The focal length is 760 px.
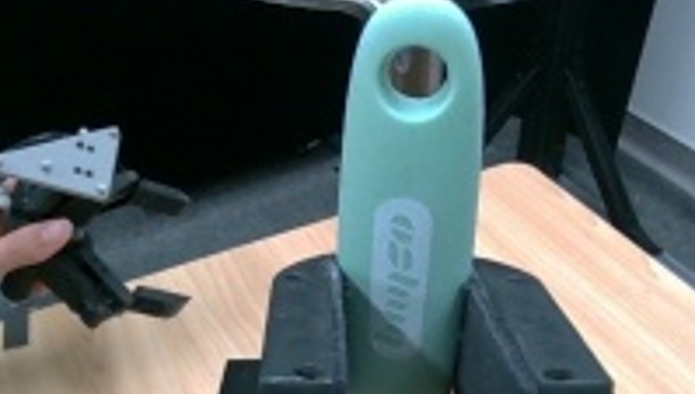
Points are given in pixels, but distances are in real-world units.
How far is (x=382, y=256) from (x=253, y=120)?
1.665 m

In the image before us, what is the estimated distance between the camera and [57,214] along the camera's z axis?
48.4cm

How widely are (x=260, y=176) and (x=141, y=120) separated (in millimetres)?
399

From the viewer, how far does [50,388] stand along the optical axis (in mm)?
566

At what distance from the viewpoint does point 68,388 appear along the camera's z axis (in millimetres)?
565

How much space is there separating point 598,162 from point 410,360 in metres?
1.589

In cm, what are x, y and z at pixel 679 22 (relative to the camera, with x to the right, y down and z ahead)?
(71.8, -37.4, 169.7)

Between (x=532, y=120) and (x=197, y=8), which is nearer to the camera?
(x=197, y=8)

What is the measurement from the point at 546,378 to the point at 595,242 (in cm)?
64.7

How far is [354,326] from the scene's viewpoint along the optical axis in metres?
0.105

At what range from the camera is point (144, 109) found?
1565mm

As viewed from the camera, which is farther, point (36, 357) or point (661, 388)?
point (36, 357)

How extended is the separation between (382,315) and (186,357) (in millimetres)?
518

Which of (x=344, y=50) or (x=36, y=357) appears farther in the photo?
(x=344, y=50)

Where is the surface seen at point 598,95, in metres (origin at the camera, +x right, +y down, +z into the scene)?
(0.532, -0.211, 1.648)

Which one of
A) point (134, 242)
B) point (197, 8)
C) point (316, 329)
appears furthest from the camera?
point (134, 242)

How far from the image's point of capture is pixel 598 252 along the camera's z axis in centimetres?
67.5

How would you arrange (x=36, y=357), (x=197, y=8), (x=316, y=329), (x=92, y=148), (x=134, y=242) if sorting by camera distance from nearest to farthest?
(x=316, y=329) → (x=92, y=148) → (x=36, y=357) → (x=197, y=8) → (x=134, y=242)

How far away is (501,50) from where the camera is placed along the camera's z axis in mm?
1755

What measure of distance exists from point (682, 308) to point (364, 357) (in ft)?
1.893

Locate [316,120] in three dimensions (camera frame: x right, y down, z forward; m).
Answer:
(-0.076, -0.179, 1.840)

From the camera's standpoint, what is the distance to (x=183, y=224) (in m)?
1.740

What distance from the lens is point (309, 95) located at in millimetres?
1792
